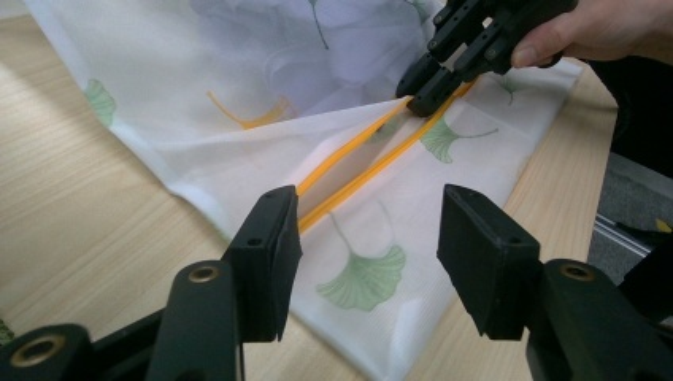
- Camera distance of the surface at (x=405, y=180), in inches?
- 9.3 in
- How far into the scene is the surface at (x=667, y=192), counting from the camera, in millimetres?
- 1311 mm
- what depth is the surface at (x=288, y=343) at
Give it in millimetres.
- 163 mm
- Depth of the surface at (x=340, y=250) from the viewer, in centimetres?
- 19.7 cm
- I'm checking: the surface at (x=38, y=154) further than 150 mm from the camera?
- Yep
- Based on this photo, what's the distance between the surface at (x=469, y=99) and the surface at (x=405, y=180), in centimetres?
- 12.0 cm
